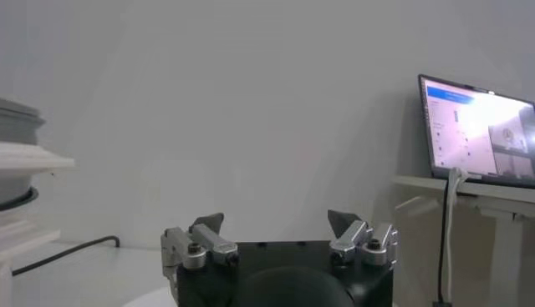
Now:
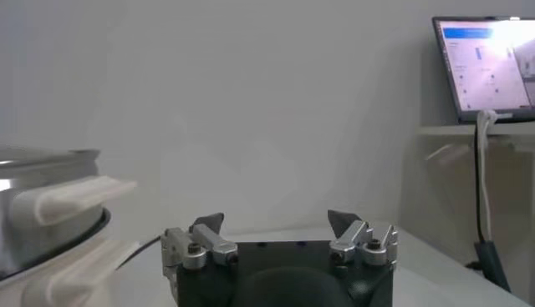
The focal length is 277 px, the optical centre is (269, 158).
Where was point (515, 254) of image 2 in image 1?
out of view
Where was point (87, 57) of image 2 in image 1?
[72, 36]
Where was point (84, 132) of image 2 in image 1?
[48, 111]
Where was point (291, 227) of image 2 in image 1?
hidden
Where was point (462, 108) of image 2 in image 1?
[436, 164]
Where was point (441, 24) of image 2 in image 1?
[426, 82]
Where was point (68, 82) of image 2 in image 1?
[44, 56]
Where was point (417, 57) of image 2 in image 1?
[400, 109]
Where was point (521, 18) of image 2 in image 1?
[495, 93]
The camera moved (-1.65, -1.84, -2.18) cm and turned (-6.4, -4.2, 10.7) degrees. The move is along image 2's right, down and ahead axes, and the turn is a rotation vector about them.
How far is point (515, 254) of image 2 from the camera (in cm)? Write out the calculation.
Match in image 1: out of view, so can't triangulate
Depth ≈ 67.7 cm
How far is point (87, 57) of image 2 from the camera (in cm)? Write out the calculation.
Match in image 1: (72, 36)
Lens distortion: small
Without the rotation = (72, 36) rotated by (6.4, 4.2, -10.7) degrees = (71, 42)
Disparity in x = 71 - 87 = -16 px
Pixels from centre = 71 - 269 = -198 px
Depth = (focal length · move right - pixels from centre · move ahead) / disparity = (277 · (-1.65) - (-198) · (-2.18)) / (-16) = (-457.05 - 431.64) / (-16) = -888.69 / (-16) = 55.5 cm
